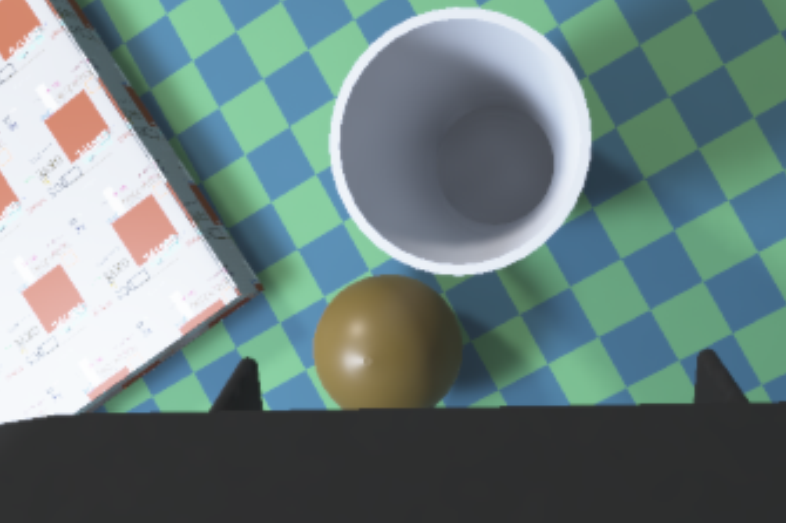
[request] Follow the gripper's pointing line: does it get within 5 cm of the surface at (x=702, y=315)?
[reply] no
[request] Estimate how much forward motion is left before the fingertips draw level with the cup at (x=461, y=141).
[reply] 18.0 cm
[request] What's the distance between the gripper's fingertips and the ball at (x=388, y=345)?
[reply] 12.4 cm
[request] Is the surface at (x=137, y=348) on the left or right of the gripper as seen in the photo?
[reply] left
